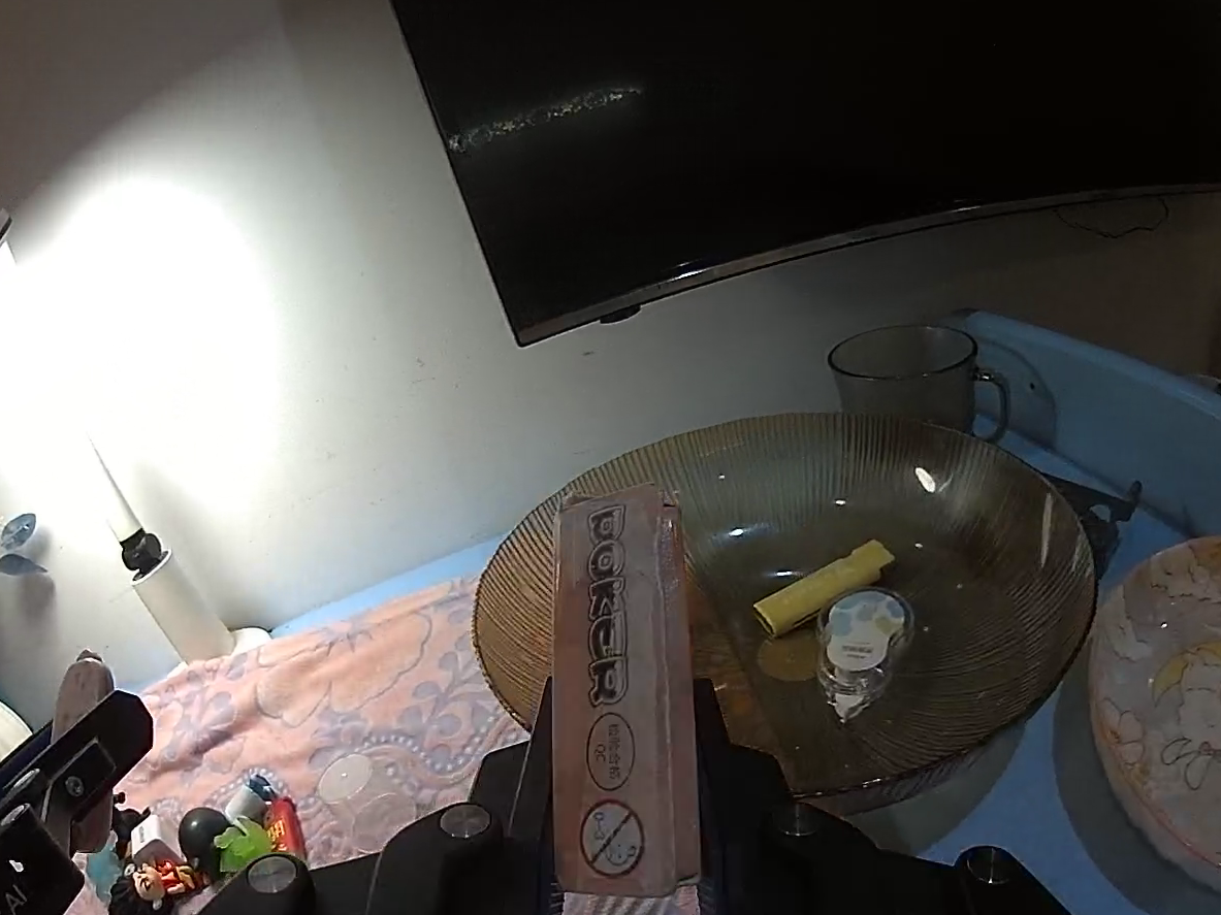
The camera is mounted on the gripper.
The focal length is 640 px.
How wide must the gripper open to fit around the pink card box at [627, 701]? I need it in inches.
0.8 inches
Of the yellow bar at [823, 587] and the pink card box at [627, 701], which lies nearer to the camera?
The pink card box
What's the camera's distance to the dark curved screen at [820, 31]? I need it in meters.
0.289 meters
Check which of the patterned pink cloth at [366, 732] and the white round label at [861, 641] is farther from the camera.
The patterned pink cloth
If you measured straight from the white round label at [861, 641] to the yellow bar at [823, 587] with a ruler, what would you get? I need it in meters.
0.047 meters
